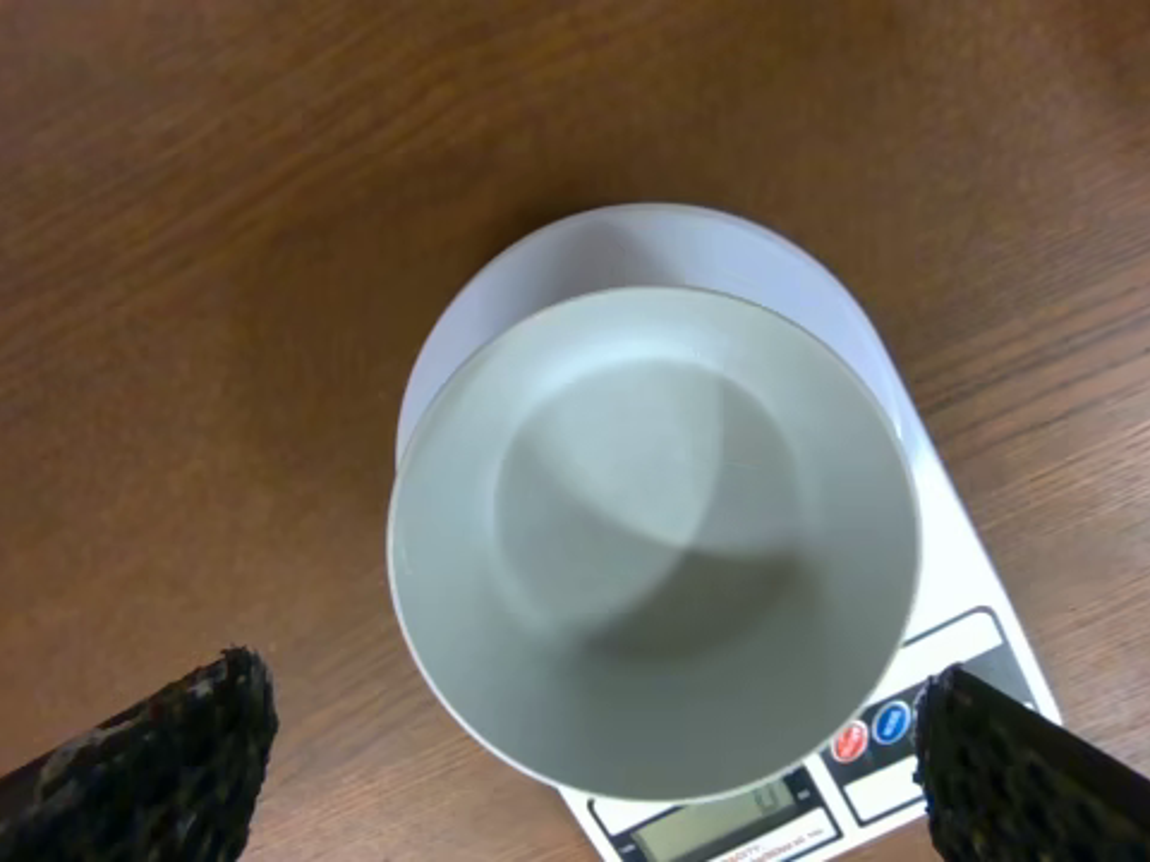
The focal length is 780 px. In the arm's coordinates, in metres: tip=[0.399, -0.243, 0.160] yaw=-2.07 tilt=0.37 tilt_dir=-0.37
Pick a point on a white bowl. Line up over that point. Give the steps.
White bowl: pixel (652, 549)
Spot straight below the gripper: (629, 513)
Offset right in the picture: about 0.007 m
Offset up in the picture: about -0.010 m
Picture right, in the arm's axes = (cos(yaw), sin(yaw)) = (cos(-2.07), sin(-2.07)) = (-0.479, -0.878)
Picture up, in the arm's axes = (-sin(yaw), cos(yaw)) = (0.878, -0.479)
Move = offset right * picture right + offset up * picture up = 0.007 * (-0.479, -0.878) + (-0.010) * (0.878, -0.479) = (-0.012, -0.001) m
Target = tip + move = (0.399, -0.243) + (-0.012, -0.001) = (0.387, -0.244) m
Length of the move = sqrt((-0.012)^2 + (-0.001)^2) = 0.012 m
Lined up before moving (within 0.02 m)? 0.012 < 0.02, so yes
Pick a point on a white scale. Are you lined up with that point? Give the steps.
White scale: pixel (643, 243)
Spot straight below the gripper: (629, 513)
Offset right in the picture: about 0.004 m
Offset up in the picture: about 0.075 m
Picture right, in the arm's axes = (cos(yaw), sin(yaw)) = (cos(-2.07), sin(-2.07)) = (-0.479, -0.878)
Picture up, in the arm's axes = (-sin(yaw), cos(yaw)) = (0.878, -0.479)
Move = offset right * picture right + offset up * picture up = 0.004 * (-0.479, -0.878) + 0.075 * (0.878, -0.479) = (0.064, -0.039) m
Target = tip + move = (0.399, -0.243) + (0.064, -0.039) = (0.463, -0.282) m
Length of the move = sqrt(0.064^2 + (-0.039)^2) = 0.075 m
Lined up (within 0.02 m)? 0.075 >= 0.02, so no
